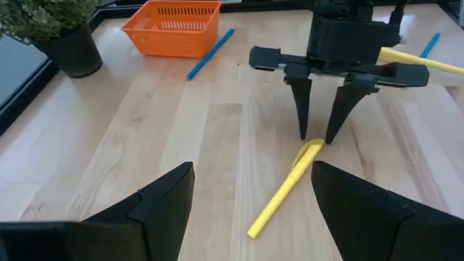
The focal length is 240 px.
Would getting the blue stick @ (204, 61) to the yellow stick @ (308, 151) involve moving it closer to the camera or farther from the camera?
closer

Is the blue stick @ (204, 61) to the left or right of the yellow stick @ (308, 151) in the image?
left

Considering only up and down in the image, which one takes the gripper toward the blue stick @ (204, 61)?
up

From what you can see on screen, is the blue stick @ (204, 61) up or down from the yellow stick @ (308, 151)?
up

